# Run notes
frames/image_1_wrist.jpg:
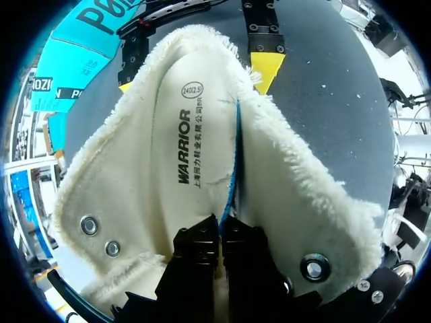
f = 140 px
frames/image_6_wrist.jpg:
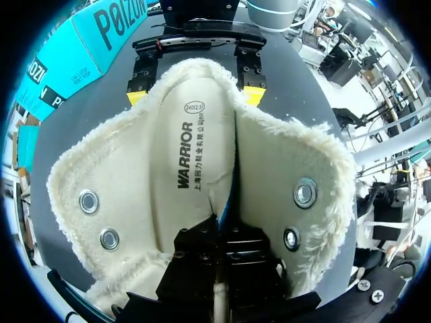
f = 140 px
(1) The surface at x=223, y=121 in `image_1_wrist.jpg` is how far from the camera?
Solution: approx. 3.3 inches
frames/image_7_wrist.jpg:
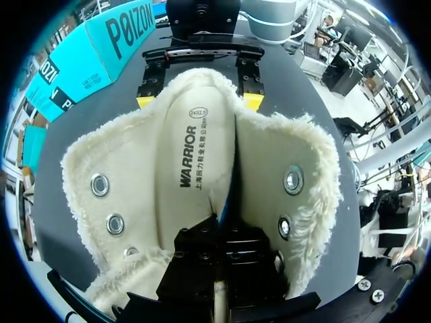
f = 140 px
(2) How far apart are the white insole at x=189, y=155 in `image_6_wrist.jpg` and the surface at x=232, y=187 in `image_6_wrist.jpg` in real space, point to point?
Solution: approx. 1.6 inches
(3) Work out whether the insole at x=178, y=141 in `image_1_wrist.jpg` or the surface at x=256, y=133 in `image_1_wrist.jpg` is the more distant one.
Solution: the insole at x=178, y=141 in `image_1_wrist.jpg`
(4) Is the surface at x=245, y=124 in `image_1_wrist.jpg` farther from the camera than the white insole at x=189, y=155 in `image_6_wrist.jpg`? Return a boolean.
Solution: false
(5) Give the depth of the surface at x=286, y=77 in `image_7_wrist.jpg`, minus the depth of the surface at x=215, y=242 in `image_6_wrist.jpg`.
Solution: 4.8 inches
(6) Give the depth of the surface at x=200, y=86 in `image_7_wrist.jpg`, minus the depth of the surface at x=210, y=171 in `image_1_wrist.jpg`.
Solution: 1.1 inches
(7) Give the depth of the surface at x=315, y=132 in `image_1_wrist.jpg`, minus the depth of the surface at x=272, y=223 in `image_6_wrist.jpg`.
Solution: 1.0 inches
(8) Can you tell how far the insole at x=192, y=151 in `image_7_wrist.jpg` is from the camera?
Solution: approx. 4.3 inches
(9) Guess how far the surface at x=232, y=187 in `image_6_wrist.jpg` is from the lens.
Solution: approx. 4.1 inches
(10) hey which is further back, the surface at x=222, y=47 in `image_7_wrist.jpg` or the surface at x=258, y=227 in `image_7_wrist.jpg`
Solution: the surface at x=222, y=47 in `image_7_wrist.jpg`
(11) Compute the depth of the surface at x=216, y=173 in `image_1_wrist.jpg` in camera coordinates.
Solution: approx. 3.8 inches
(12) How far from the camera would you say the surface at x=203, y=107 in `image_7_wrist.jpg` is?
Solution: approx. 4.7 inches
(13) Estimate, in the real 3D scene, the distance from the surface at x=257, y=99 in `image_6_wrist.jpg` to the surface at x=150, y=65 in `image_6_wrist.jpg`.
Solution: approx. 4.0 inches
